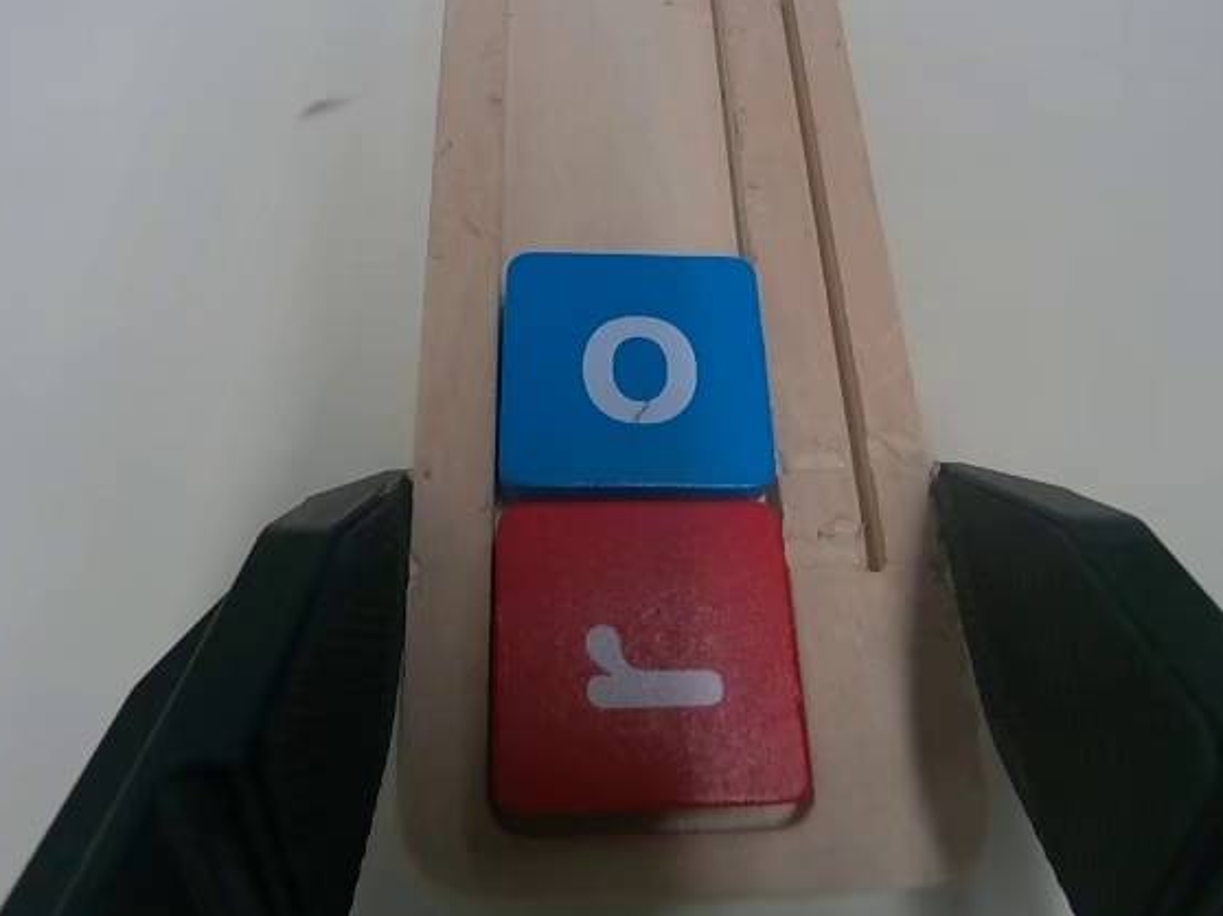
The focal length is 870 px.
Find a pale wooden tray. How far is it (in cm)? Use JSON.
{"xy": [614, 119], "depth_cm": 12.8}
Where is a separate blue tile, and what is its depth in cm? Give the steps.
Position in the image: (634, 369)
Endpoints: (503, 372), (766, 374)
Apparent size = sqrt((766 - 503)^2 + (374 - 372)^2) = 263 px
Physical size: about 3.1 cm
Depth = focal length * physical size / apparent size = 870 * 3.1 / 263 = 10.3 cm
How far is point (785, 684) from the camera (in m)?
0.087
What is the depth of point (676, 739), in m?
0.084
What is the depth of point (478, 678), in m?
0.090
